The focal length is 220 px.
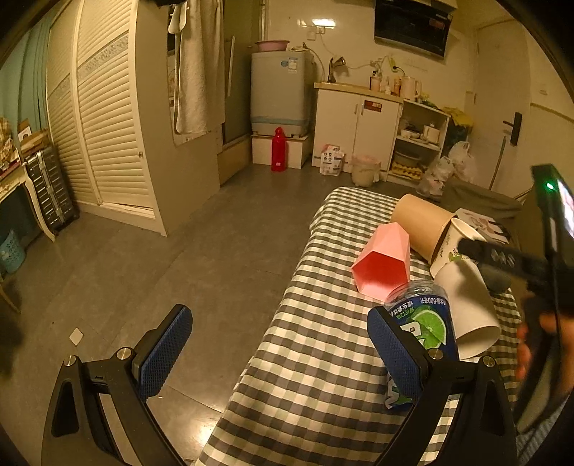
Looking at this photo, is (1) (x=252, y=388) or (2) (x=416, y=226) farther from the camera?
(2) (x=416, y=226)

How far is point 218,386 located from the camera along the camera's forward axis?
1.905 ft

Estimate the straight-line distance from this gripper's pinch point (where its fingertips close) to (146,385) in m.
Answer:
0.089

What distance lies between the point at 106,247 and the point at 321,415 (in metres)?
1.400

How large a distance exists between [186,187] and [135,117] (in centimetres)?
54.1

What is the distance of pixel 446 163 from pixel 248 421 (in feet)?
7.190

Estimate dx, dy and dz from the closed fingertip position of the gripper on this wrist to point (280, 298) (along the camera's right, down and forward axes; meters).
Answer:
(0.009, 0.175, 0.725)

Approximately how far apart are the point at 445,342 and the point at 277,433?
0.149 m

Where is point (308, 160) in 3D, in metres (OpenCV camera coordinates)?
(0.297, -0.843, 2.051)

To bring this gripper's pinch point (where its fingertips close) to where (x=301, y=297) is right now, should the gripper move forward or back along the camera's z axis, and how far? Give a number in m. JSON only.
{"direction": "forward", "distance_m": 0.106}

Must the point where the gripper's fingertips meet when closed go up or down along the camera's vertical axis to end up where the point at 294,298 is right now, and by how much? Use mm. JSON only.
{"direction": "down", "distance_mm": 22}

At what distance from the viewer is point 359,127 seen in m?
1.596

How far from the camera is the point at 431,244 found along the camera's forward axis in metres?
0.245

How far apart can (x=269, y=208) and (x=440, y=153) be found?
167.4 cm

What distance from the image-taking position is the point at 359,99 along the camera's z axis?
1.447m

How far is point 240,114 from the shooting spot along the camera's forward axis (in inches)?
63.07

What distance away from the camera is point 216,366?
0.630 meters

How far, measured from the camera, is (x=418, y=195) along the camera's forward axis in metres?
1.642

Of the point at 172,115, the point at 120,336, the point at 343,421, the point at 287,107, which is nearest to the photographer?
the point at 343,421

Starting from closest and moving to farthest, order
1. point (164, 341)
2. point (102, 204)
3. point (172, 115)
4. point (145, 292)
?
1. point (164, 341)
2. point (145, 292)
3. point (172, 115)
4. point (102, 204)

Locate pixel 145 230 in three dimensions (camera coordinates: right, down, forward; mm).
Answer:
(-806, -90, 1164)

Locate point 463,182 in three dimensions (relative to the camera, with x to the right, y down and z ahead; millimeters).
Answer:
(960, -325, 810)

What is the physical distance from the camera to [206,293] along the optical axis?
856 mm

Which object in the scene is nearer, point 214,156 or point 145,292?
point 145,292

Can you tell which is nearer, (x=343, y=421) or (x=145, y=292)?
(x=343, y=421)

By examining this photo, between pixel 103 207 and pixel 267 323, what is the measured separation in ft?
4.707

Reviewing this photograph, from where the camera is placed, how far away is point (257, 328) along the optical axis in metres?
0.753
